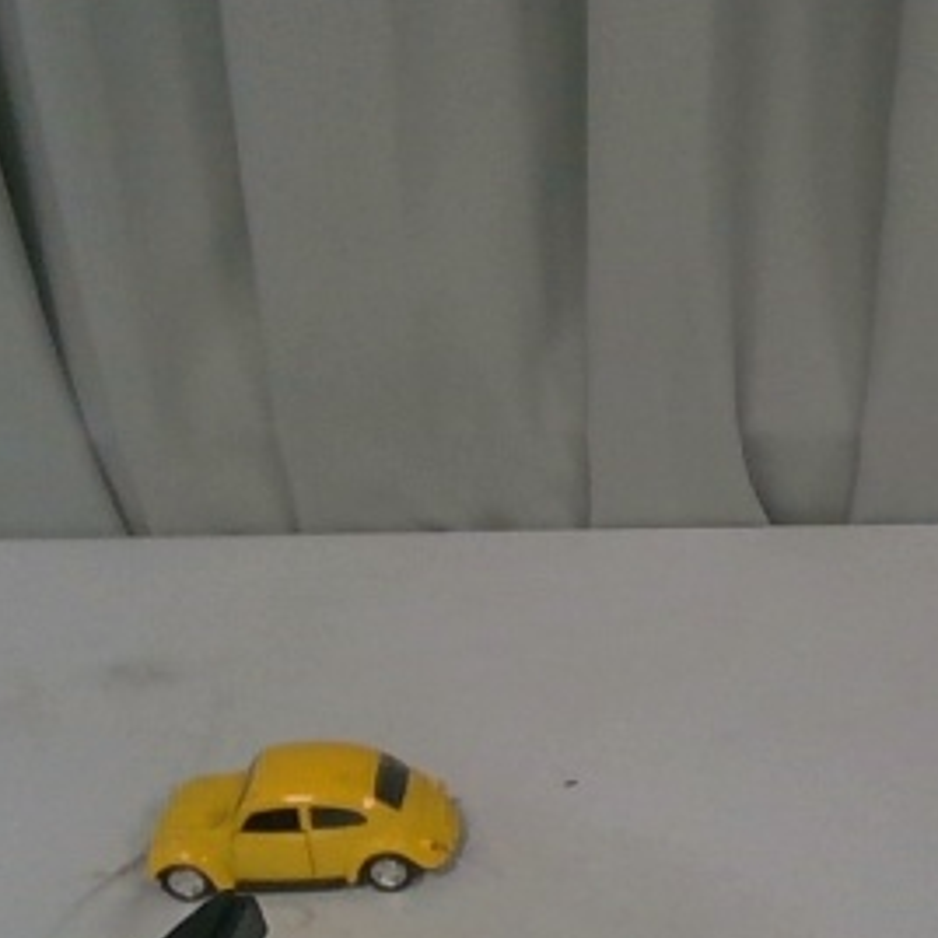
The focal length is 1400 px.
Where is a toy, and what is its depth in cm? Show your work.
Location: (327, 813)
Edges: (160, 827), (457, 811)
Size in pixels = sqrt((457 - 160)^2 + (827 - 811)^2) = 297 px
True size ≈ 10.1 cm
Distance from the camera = focal length * true size / size in pixels = 1400 * 10.1 / 297 = 47.6 cm
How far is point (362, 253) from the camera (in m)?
0.570
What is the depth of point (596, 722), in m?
0.572
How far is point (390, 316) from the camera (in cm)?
58.7
